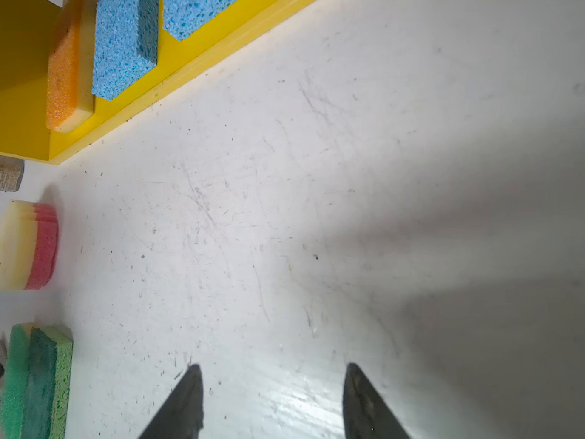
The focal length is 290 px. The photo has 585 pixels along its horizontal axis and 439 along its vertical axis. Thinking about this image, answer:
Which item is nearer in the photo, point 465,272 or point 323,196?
point 465,272

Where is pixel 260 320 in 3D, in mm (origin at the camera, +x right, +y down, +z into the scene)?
(-17, 49, 150)

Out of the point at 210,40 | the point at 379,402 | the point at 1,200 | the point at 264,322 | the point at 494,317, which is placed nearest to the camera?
the point at 379,402

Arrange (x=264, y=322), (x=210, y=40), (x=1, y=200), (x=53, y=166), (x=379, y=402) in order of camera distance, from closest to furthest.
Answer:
(x=379, y=402) < (x=264, y=322) < (x=210, y=40) < (x=53, y=166) < (x=1, y=200)

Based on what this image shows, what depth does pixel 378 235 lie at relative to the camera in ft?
0.395

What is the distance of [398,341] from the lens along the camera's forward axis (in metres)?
0.113

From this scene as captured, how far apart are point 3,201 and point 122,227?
486 millimetres

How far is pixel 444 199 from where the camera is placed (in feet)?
0.355

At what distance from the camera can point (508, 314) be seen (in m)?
0.096

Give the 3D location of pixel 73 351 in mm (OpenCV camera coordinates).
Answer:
(-225, 126, 280)

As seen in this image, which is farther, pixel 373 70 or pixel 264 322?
pixel 264 322

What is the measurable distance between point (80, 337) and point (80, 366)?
0.025m

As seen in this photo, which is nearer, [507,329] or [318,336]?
[507,329]

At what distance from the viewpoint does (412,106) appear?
11.7cm

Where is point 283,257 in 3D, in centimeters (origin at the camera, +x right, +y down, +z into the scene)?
(-0.5, 1.8, 14.5)

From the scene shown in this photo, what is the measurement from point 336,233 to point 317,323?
39mm

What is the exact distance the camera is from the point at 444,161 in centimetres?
10.9

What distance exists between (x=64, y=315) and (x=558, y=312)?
396 millimetres

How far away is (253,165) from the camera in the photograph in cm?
16.1

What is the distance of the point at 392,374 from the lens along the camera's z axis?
0.114 m

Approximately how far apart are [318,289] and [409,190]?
5.6 cm

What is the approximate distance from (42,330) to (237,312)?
291 millimetres

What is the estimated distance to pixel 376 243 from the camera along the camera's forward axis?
12.0 centimetres
